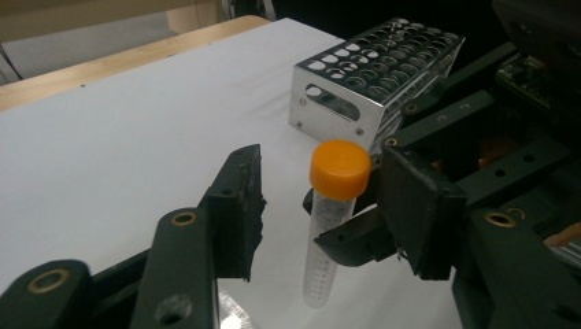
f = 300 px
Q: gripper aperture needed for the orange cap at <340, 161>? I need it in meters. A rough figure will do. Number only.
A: 0.02
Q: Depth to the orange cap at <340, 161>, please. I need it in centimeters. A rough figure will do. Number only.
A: 10
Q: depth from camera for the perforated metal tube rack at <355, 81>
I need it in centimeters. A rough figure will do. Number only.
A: 29
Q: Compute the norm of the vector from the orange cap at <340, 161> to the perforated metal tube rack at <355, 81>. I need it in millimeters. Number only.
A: 205
